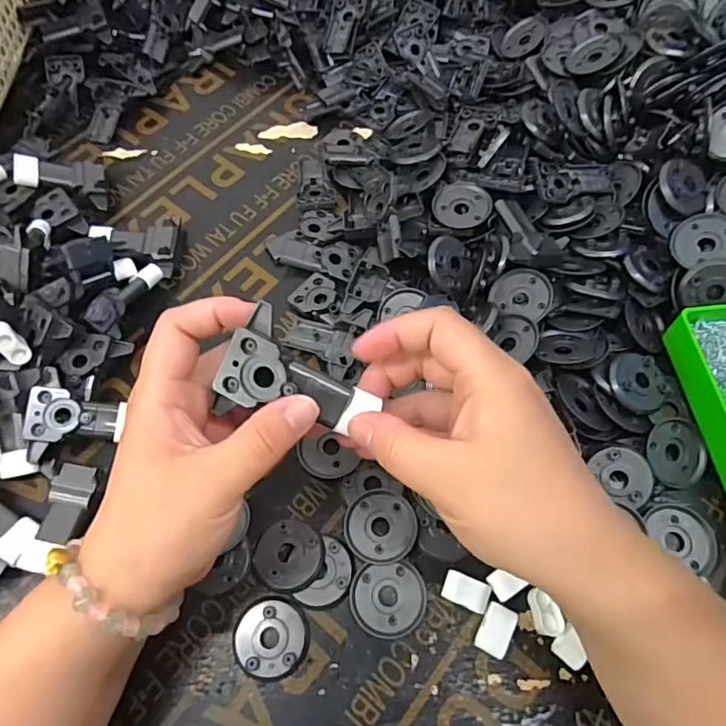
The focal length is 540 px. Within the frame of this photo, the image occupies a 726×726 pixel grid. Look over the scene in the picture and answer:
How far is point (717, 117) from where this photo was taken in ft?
1.274

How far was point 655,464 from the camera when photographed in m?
0.339

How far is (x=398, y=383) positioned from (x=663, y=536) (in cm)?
20.1

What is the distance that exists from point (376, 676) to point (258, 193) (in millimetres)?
365

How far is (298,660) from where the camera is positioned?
30.3cm

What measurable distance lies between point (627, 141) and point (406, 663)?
40.5cm

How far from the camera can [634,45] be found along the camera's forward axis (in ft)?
1.377

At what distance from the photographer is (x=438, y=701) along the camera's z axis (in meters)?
0.298

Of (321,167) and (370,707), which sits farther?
(321,167)

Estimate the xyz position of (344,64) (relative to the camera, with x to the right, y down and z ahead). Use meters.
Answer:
(-0.017, -0.278, 0.502)

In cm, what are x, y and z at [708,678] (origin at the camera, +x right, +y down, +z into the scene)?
(13.6, 12.4, 21.2)

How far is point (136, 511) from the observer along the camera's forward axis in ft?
0.752

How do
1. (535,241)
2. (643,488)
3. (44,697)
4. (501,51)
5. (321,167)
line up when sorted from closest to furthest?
(44,697), (643,488), (535,241), (321,167), (501,51)

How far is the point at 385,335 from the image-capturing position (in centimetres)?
25.1

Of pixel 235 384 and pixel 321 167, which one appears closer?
pixel 235 384

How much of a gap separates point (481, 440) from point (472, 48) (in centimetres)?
43.1

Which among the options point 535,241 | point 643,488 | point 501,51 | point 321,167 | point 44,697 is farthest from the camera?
point 501,51

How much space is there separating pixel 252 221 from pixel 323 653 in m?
0.317

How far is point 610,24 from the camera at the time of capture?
0.450 metres

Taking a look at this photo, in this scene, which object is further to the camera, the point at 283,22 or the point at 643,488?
the point at 283,22

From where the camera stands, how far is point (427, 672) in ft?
0.997

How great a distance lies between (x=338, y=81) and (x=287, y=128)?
0.068 meters

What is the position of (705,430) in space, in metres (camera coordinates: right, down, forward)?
(0.219, 0.043, 0.345)
